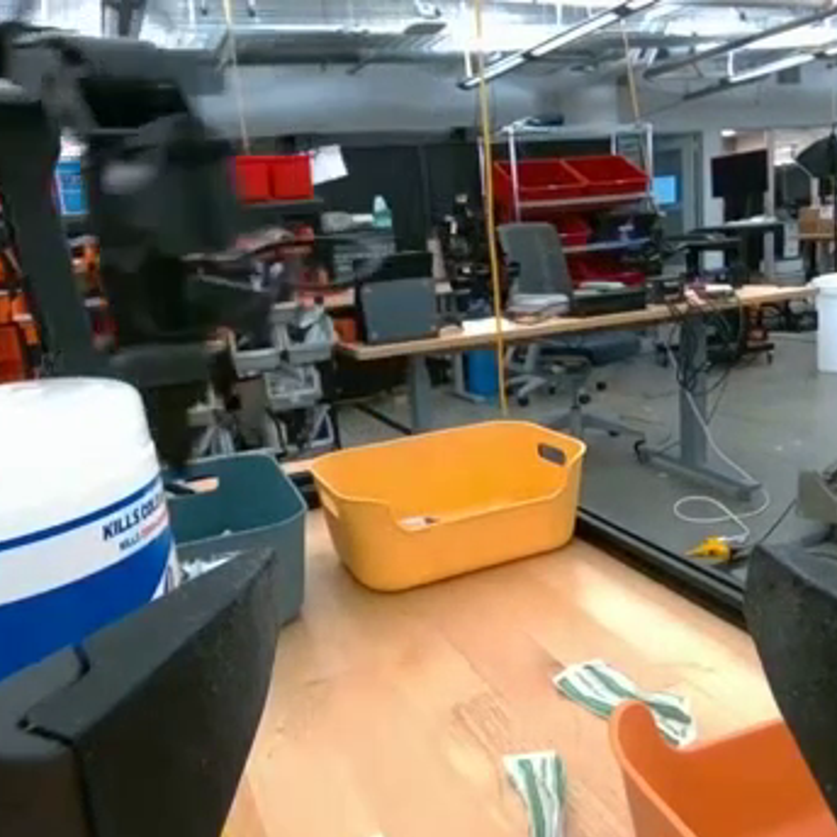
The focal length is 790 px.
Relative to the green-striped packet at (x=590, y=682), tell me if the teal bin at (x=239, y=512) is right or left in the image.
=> left
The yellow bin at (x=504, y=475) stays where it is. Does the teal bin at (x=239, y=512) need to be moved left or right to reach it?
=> right
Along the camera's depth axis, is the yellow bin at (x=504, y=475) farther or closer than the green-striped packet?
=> farther
